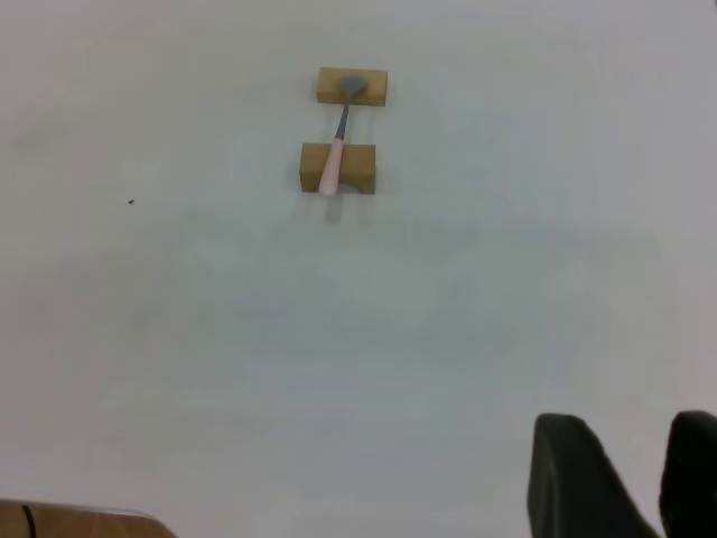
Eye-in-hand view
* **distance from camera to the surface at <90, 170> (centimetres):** 56.8
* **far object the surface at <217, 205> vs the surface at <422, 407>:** surface at <217, 205>
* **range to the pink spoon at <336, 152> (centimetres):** 54.7
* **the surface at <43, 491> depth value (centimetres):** 45.2
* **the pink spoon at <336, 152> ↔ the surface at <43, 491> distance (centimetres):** 32.1
